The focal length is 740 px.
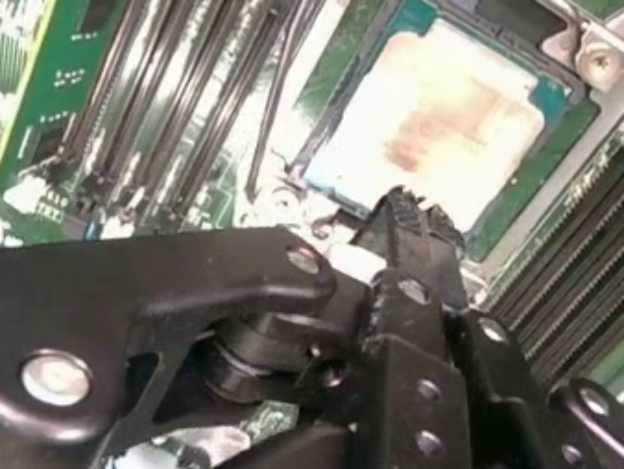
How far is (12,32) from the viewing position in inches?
7.25

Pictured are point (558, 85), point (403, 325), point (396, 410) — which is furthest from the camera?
point (558, 85)

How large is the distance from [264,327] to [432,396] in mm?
28

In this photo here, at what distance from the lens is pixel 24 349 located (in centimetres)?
7.1

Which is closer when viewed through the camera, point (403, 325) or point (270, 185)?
point (403, 325)

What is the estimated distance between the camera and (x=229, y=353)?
0.107 m

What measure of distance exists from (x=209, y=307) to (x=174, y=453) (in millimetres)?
168

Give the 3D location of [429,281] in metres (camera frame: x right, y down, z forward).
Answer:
(0.022, 0.009, 0.134)

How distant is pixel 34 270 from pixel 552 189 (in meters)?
0.142

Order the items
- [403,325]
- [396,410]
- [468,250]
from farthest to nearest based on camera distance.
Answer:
[468,250]
[403,325]
[396,410]

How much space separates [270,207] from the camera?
191mm

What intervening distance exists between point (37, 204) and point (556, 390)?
15.0cm

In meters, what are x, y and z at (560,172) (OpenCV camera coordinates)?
(0.064, -0.016, 0.186)

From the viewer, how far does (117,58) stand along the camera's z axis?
180mm

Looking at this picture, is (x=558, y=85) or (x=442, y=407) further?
(x=558, y=85)

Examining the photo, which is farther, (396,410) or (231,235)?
(231,235)

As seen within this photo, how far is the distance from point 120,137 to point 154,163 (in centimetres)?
1.0

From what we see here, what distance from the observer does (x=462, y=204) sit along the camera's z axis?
0.607 ft

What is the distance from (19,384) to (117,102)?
0.424 feet

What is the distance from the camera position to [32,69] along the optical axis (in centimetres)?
15.2

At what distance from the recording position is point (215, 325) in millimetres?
108

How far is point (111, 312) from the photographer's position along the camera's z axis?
82 mm

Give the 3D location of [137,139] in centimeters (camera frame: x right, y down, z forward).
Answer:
(-4.4, -2.4, 19.1)
